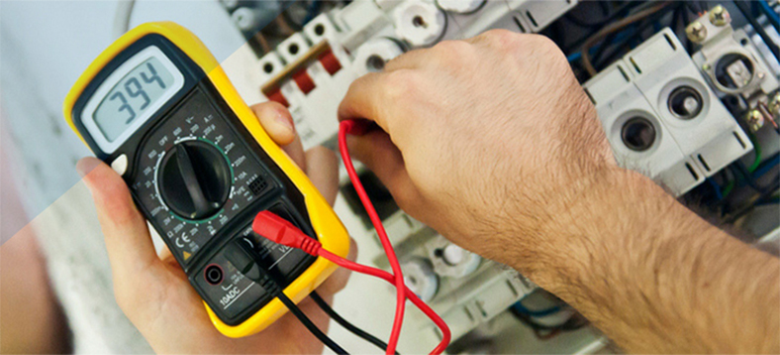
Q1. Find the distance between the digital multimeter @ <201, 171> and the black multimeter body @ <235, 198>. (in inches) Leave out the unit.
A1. 0.7

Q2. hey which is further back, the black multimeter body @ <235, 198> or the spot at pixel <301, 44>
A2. spot at pixel <301, 44>

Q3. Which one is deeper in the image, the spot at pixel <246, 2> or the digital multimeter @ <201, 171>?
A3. spot at pixel <246, 2>

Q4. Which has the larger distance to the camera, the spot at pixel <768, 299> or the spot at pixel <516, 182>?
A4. spot at pixel <516, 182>

